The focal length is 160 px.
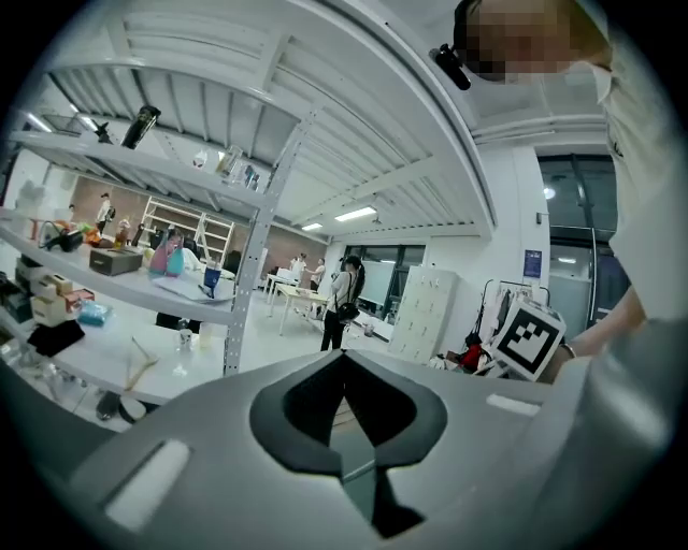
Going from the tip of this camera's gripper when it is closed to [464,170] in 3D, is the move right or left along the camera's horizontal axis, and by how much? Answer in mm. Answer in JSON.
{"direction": "right", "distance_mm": 1258}

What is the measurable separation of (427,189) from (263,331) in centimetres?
362.3

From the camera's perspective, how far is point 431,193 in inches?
90.00

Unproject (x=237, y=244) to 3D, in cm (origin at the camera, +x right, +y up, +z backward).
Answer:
(-356.2, 94.0, -479.6)

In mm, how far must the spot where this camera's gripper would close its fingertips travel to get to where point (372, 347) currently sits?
3505

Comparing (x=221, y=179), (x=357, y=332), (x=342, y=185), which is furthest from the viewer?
(x=357, y=332)

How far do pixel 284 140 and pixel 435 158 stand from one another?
4.807 ft

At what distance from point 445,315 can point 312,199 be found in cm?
382.3

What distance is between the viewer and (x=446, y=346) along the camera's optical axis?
2697 mm

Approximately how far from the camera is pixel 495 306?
1.959 m

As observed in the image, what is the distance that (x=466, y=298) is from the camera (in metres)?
2.653

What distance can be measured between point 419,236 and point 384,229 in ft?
3.769

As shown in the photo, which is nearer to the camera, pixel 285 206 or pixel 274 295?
pixel 274 295

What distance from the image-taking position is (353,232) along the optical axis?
5221mm

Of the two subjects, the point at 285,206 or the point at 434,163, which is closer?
the point at 434,163

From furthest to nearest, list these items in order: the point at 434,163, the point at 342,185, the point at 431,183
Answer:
the point at 342,185, the point at 431,183, the point at 434,163

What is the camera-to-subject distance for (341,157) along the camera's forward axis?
81.62 inches

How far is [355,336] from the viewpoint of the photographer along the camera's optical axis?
3662 mm

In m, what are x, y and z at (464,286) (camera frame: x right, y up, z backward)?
(2.323, -0.265, -2.716)

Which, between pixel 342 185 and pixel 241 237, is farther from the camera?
pixel 241 237

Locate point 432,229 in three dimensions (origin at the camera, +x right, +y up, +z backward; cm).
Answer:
(203.5, 100.0, -341.9)

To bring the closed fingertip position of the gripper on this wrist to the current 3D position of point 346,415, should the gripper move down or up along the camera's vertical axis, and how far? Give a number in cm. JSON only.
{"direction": "down", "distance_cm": 110.7}

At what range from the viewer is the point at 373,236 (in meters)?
4.731

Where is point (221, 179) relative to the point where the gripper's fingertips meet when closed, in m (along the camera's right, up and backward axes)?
(-0.399, 0.350, -0.296)

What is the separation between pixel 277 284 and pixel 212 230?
343.4 cm

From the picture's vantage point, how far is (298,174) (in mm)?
2732

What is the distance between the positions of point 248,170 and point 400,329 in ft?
10.942
